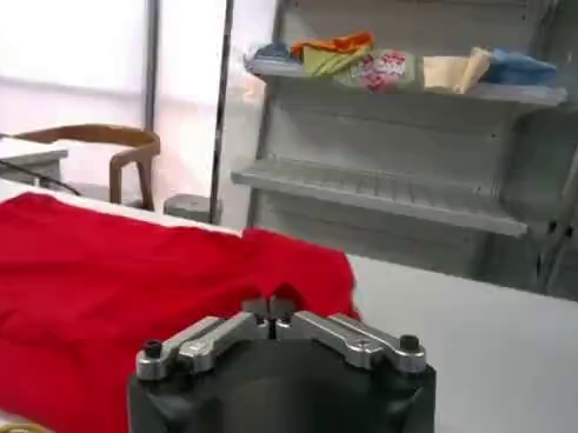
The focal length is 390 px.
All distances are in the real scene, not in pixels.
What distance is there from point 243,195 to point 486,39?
3.329ft

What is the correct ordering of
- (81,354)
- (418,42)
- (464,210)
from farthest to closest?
1. (418,42)
2. (464,210)
3. (81,354)

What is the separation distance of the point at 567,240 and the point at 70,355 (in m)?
1.154

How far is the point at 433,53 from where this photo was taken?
143.7 centimetres

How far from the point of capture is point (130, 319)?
330 millimetres

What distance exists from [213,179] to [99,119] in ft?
4.168

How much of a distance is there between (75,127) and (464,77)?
64.90 inches

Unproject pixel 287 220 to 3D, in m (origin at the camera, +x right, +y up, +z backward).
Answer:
(-0.009, -0.018, -1.683)

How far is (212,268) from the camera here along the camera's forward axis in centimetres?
45.3

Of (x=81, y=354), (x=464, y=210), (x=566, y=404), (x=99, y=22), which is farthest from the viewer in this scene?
(x=99, y=22)

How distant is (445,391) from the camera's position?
31.5 centimetres

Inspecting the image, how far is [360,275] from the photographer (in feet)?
1.665

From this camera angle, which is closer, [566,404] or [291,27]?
[566,404]

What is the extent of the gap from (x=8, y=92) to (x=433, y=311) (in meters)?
2.700

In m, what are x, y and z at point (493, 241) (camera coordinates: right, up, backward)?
(0.731, -0.092, -1.450)

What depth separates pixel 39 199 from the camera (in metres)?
0.563

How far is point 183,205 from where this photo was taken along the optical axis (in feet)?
5.638

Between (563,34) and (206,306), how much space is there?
1443mm

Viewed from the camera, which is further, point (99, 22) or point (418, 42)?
point (99, 22)

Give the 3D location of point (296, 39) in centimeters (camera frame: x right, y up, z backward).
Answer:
(2.5, 69.5, -154.7)

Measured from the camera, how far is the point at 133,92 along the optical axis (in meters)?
2.004

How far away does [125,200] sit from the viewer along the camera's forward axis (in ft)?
5.376

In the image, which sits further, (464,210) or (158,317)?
(464,210)
